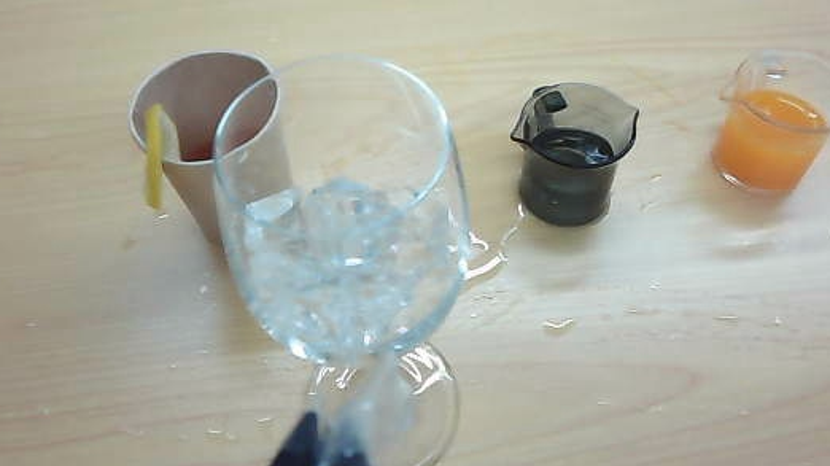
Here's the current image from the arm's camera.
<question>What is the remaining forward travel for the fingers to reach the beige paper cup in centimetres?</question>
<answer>About 28.6 centimeters.</answer>
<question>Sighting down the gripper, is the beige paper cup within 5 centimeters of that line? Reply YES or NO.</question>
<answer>NO</answer>
